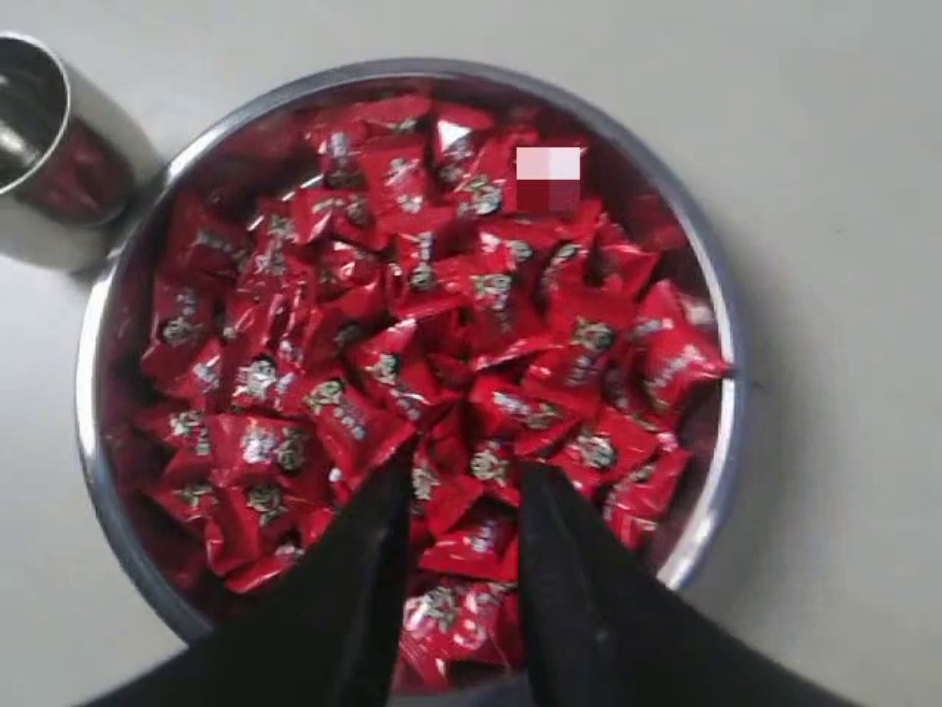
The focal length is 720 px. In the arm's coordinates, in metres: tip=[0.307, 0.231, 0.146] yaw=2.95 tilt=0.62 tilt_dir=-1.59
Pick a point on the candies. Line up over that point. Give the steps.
Candies: pixel (429, 295)
Where the gripper would land: (505, 514)
Gap right in the picture ≈ -0.028 m
Gap up in the picture ≈ 0.078 m
Picture right, in the arm's axes = (cos(yaw), sin(yaw)) = (cos(2.95), sin(2.95)) = (-0.982, 0.190)
Picture up, in the arm's axes = (-sin(yaw), cos(yaw)) = (-0.190, -0.982)
Move = gap right × picture right + gap up × picture up = -0.028 × (-0.982, 0.190) + 0.078 × (-0.190, -0.982) = (0.013, -0.082) m
Goal = tip + move = (0.307, 0.231) + (0.013, -0.082) = (0.320, 0.149) m
Distance to move = √(0.013² + (-0.082)²) = 0.083 m
Already lined up (within 0.02 m)? 0.083 ≥ 0.02, so no
